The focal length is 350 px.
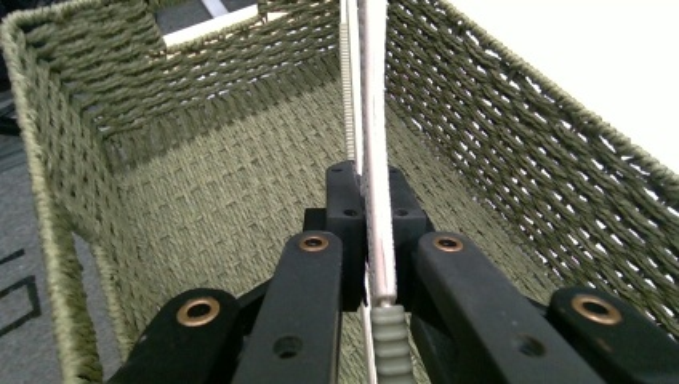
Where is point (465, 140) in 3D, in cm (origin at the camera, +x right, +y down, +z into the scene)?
(9.7, -4.1, 26.8)

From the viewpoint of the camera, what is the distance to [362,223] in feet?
0.284

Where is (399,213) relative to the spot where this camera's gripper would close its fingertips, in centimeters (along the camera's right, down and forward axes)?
(0.6, -0.2, -2.2)

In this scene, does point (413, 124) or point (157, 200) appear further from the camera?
point (413, 124)

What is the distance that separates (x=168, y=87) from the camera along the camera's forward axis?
0.298m

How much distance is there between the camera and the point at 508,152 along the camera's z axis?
23.8cm

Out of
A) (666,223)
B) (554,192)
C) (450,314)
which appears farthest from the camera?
(554,192)

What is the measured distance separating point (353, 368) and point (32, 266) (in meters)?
0.987

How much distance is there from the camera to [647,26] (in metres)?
0.418

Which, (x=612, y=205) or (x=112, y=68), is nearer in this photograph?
(x=612, y=205)

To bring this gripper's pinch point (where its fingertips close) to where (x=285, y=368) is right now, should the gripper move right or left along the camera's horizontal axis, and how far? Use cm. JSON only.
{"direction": "left", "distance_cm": 1.7}

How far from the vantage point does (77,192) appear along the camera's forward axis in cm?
19.1

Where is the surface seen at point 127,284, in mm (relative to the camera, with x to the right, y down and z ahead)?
(-124, 53, 201)

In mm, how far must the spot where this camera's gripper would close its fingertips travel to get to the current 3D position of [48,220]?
142

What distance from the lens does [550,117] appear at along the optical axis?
0.658 ft

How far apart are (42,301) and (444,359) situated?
105.3cm

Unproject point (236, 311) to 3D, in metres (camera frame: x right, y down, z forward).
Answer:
(-0.018, 0.021, 0.062)

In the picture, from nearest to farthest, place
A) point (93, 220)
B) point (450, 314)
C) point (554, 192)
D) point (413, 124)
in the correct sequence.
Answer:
point (450, 314) → point (93, 220) → point (554, 192) → point (413, 124)

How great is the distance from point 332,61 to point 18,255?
98.1cm

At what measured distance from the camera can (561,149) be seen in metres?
0.203

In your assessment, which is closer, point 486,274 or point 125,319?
point 486,274

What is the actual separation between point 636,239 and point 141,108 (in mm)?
364

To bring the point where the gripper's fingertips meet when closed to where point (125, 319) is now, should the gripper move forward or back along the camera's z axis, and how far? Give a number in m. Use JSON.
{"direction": "forward", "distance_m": 0.061}

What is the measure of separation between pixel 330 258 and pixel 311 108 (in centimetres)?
27.7

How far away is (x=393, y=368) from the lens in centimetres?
7.0

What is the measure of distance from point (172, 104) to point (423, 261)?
11.99 inches

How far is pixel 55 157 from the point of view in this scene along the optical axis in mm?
184
